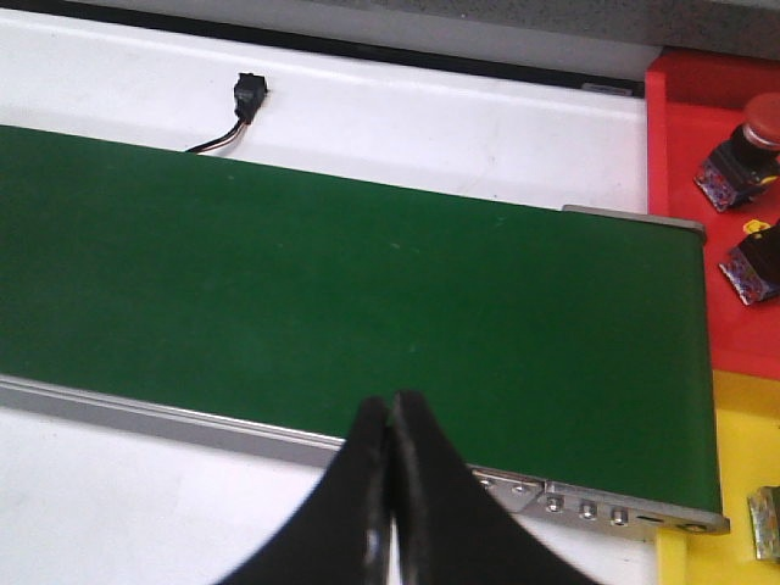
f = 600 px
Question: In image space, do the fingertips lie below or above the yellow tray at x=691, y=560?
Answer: above

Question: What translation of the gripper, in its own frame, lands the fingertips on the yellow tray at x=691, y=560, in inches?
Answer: 6.0 in right / 6.8 in down / 5.7 in forward

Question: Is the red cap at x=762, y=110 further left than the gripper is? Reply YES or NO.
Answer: NO

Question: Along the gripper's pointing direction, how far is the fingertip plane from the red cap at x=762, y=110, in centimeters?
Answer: about 27.6 cm

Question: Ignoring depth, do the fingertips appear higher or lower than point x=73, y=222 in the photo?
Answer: lower

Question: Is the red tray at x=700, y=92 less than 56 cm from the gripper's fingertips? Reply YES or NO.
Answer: YES

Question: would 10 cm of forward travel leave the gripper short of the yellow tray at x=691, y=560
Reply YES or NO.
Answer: YES

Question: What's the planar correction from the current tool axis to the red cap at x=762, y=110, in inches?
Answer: 8.6 in right / 1.5 in up

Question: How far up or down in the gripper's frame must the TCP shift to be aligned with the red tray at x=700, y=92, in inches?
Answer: 1.7 in up

